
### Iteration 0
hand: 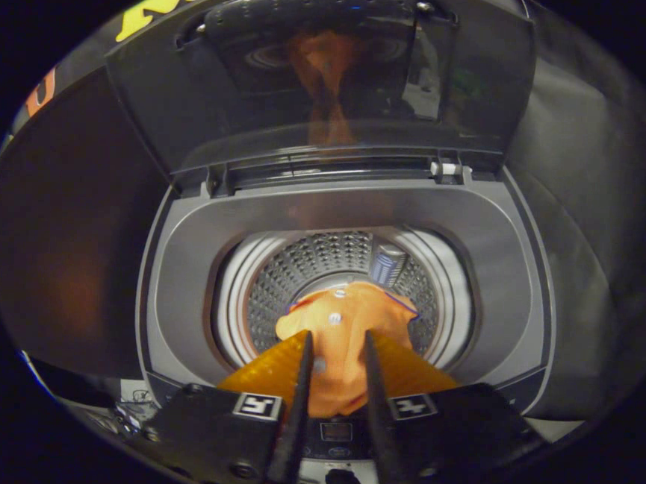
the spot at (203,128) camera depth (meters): 0.197
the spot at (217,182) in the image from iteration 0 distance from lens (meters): 0.230
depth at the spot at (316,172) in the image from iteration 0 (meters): 0.224

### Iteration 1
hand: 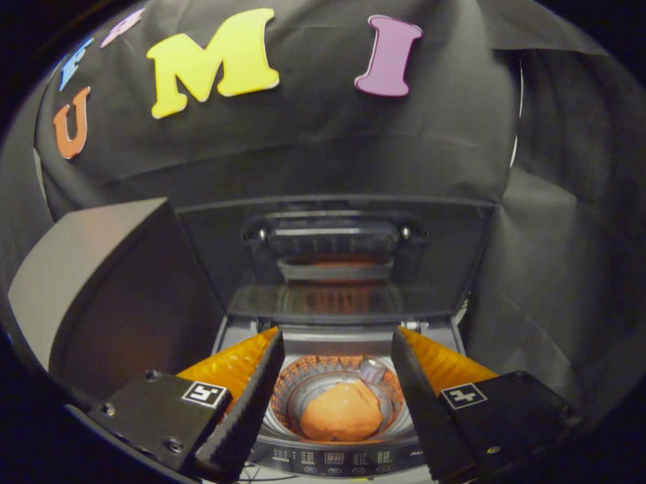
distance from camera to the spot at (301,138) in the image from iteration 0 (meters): 0.207
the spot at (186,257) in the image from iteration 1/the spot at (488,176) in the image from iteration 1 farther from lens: spot at (488,176) in the image from iteration 1
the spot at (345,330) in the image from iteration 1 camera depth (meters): 0.314
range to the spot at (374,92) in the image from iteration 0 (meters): 0.162
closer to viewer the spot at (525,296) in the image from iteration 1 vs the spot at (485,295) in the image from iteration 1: spot at (525,296) in the image from iteration 1
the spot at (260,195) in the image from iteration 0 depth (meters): 0.213
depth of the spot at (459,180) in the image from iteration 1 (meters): 0.521
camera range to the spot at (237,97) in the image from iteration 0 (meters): 0.169
